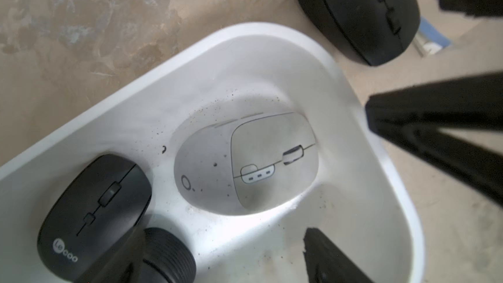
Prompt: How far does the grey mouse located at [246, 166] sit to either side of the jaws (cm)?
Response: 1.2 centimetres to the right, approximately.

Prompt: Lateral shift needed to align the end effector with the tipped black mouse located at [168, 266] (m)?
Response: I'd say 0.041 metres to the left.

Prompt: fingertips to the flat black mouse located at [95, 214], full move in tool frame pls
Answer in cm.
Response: The gripper should go 9.1 centimetres to the left, 2.4 centimetres down and 3.3 centimetres forward.

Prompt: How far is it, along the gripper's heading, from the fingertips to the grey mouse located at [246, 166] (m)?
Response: 0.039 metres in the pointing direction.

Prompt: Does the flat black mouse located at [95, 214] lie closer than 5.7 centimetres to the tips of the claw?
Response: No

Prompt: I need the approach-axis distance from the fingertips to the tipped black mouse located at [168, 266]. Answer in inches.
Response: Something like 0.7 inches.

